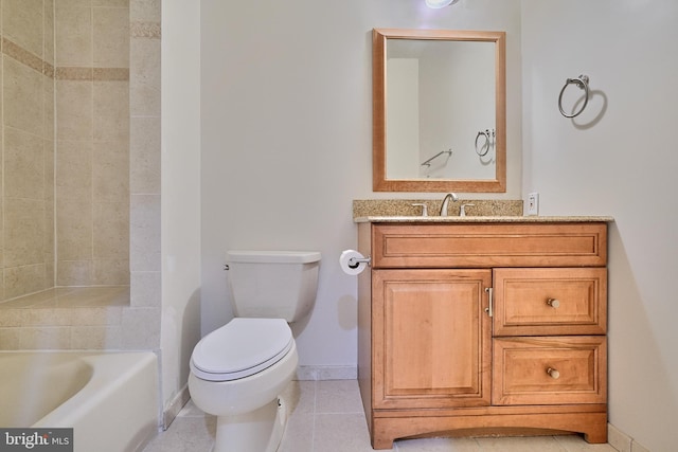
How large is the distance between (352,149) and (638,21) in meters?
1.18

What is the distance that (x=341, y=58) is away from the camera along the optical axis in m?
1.66

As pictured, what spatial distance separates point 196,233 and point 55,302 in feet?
2.07

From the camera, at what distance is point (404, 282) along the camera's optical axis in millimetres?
1137

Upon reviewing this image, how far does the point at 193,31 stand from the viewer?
1555mm

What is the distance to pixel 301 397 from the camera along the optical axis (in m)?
1.50

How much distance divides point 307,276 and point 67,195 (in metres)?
1.40

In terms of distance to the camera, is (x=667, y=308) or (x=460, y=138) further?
(x=460, y=138)

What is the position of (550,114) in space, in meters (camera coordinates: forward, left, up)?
(1.49, -1.03, 0.54)

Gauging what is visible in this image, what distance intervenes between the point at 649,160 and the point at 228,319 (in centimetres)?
190

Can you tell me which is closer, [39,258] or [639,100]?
[639,100]

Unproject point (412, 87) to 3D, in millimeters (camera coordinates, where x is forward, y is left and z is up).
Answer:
(1646, -396, 747)

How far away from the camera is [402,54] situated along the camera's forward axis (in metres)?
1.65

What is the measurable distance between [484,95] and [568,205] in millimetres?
745

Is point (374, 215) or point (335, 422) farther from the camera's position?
point (374, 215)

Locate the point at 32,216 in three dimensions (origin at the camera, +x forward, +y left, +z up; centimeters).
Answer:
(154, 154, 5)

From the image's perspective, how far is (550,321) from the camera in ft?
3.76

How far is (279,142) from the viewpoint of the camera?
5.45ft

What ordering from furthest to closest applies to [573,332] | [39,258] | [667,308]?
[39,258]
[573,332]
[667,308]

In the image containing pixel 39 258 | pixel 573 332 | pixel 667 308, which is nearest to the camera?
pixel 667 308

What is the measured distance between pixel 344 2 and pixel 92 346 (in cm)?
203

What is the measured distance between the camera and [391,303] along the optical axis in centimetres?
113

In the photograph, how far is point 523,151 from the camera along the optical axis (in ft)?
5.60
